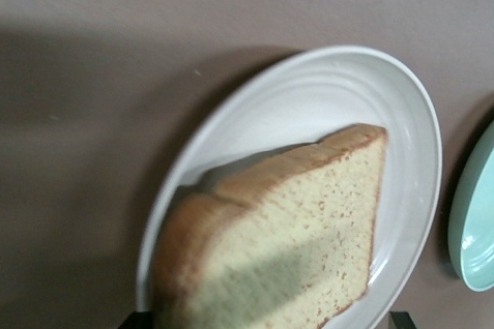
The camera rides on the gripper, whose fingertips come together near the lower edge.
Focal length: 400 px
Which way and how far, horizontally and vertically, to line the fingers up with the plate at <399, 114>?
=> 7.2 cm right / 8.8 cm up
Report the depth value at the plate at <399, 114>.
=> 24.4 cm
